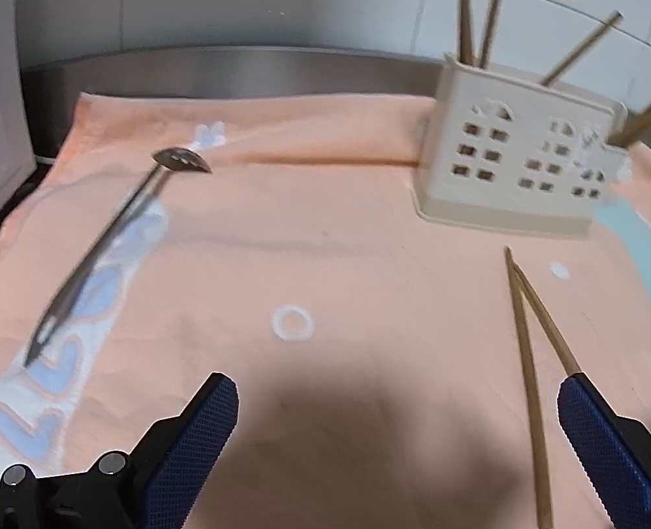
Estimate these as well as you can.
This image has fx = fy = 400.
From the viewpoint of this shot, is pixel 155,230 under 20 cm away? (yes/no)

No

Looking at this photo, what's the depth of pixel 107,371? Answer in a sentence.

The camera is 20.6 cm from pixel 107,371.

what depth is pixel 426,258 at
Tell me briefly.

Roughly 30.8 cm from the viewpoint.

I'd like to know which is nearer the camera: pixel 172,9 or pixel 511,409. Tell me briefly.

pixel 511,409

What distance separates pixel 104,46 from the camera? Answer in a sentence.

Pixel 104,46 sits about 35.7 cm away.

